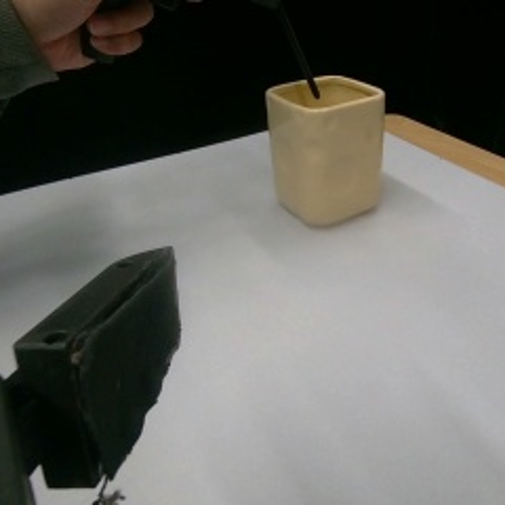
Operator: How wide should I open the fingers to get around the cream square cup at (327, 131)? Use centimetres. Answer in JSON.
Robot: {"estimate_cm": 10}
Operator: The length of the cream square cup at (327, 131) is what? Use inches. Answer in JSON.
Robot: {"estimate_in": 5}
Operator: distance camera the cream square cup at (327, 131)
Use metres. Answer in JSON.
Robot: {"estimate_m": 0.36}
